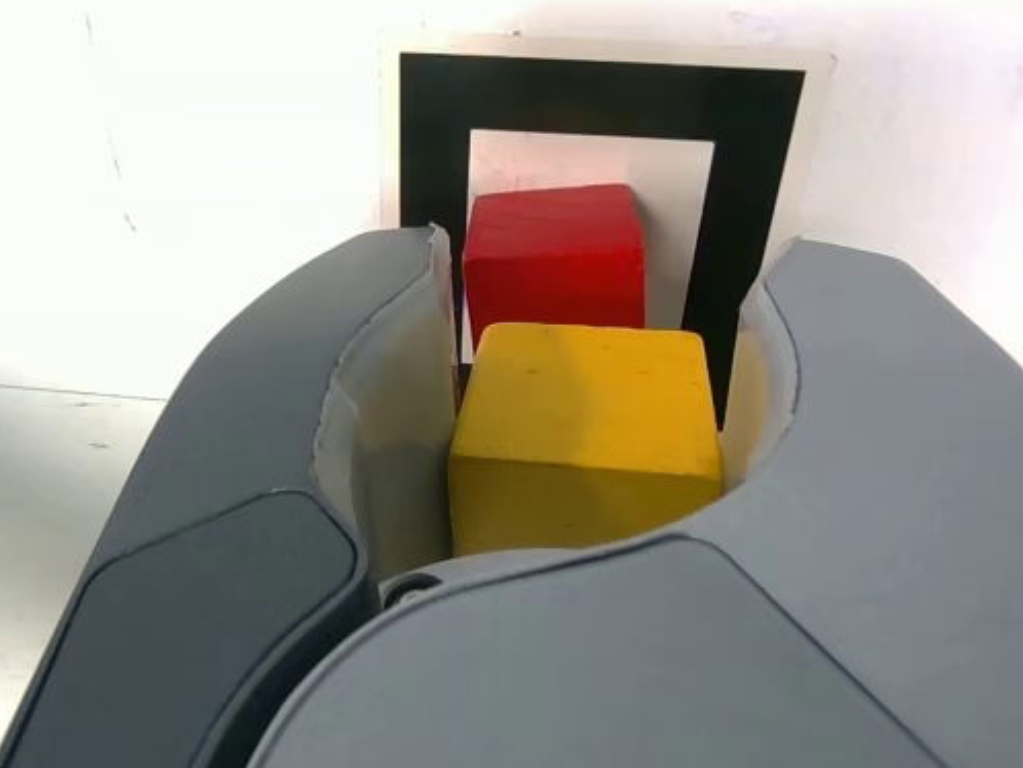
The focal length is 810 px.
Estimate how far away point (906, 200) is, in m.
0.199
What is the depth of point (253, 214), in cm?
21.9
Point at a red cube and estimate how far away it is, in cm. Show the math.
Position in the image: (557, 255)
Edges: (464, 271), (646, 251)
Apparent size = sqrt((646 - 464)**2 + (271 - 251)**2) = 183 px
True size ~ 4.0 cm
Distance from the camera = focal length * true size / apparent size = 810 * 4.0 / 183 = 17.7 cm
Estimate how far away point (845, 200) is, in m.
0.201
